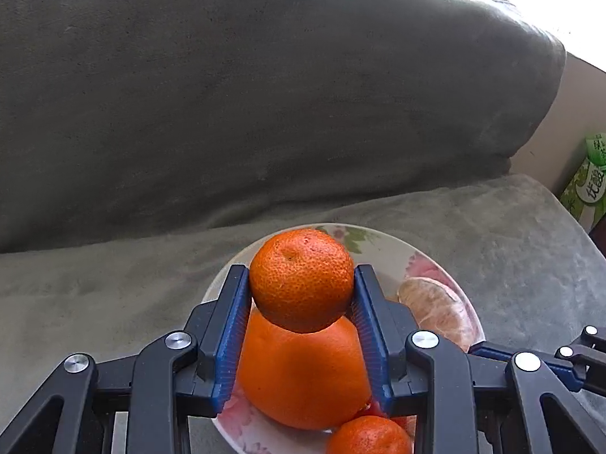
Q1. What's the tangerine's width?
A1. 3.4 cm.

